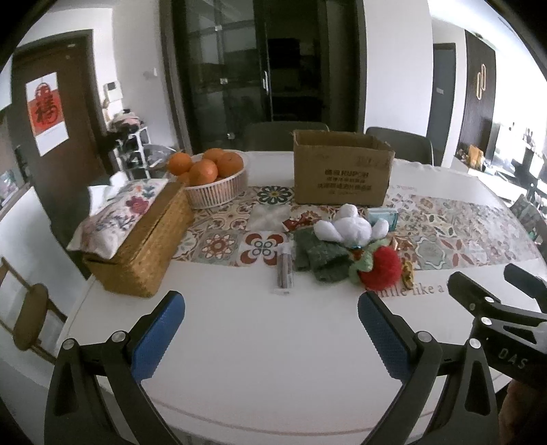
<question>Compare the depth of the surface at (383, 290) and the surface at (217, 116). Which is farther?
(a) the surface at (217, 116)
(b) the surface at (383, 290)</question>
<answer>a</answer>
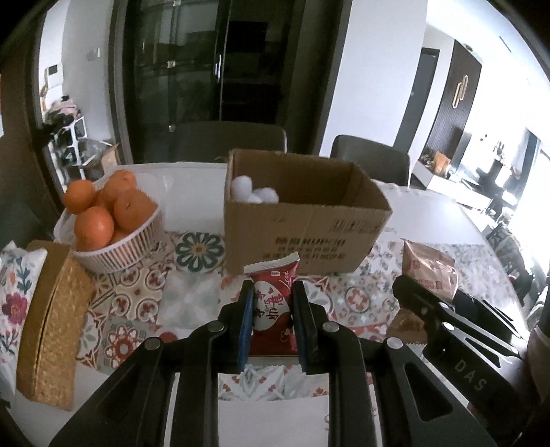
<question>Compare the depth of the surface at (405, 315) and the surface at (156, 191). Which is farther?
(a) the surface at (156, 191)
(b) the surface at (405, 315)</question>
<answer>a</answer>
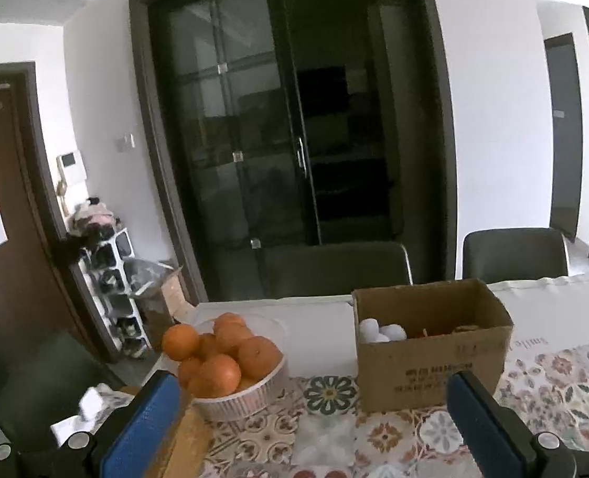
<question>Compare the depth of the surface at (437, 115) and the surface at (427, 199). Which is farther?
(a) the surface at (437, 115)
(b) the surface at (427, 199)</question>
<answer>b</answer>
